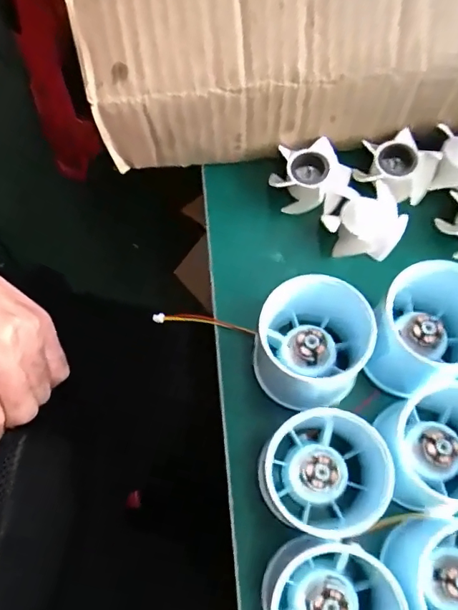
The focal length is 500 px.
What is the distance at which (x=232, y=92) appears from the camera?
26.4 cm

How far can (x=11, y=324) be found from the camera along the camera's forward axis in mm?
301

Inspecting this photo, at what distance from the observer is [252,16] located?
25.2cm

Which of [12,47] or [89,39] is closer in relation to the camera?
[89,39]

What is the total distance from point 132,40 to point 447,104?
0.172 metres

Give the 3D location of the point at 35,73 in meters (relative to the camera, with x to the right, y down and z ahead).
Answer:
(-0.434, -0.513, 1.178)

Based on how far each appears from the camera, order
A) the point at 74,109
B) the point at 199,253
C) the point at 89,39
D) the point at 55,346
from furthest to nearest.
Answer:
the point at 74,109, the point at 199,253, the point at 55,346, the point at 89,39

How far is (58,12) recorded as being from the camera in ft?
3.188

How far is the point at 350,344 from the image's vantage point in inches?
10.05

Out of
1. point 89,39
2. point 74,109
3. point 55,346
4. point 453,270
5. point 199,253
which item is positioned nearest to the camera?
point 453,270

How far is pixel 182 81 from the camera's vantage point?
0.857 feet

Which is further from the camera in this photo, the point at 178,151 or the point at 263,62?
the point at 178,151

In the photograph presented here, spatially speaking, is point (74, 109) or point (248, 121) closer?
point (248, 121)

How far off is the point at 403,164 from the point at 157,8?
0.507 feet

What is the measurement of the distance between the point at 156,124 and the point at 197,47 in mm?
46

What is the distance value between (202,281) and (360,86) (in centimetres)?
74.9

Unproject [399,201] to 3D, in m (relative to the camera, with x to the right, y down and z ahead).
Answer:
(0.098, -0.058, 0.291)

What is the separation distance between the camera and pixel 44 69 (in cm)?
112.7

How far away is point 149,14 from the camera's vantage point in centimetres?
25.1

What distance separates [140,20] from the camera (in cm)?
25.1

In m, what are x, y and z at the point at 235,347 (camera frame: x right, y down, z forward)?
(0.004, 0.024, 0.274)

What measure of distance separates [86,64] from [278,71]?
94mm

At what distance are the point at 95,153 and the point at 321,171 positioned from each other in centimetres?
102.2
